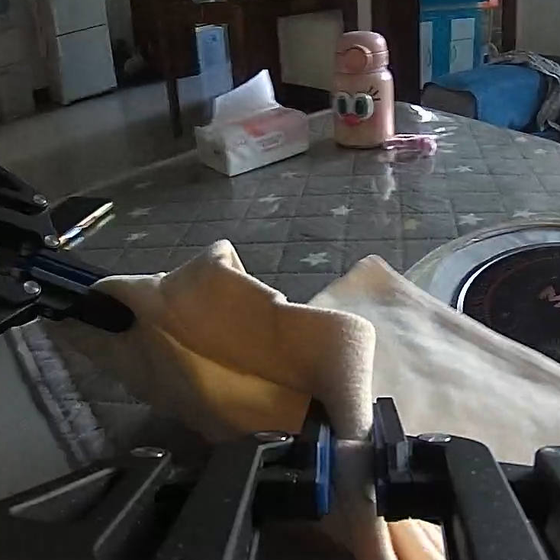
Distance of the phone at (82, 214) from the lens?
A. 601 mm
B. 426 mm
A.
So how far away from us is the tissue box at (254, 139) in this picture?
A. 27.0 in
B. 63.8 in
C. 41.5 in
A.
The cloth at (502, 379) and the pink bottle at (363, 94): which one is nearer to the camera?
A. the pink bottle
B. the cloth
B.
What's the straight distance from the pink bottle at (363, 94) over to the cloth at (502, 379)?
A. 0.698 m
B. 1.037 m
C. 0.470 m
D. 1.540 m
C.
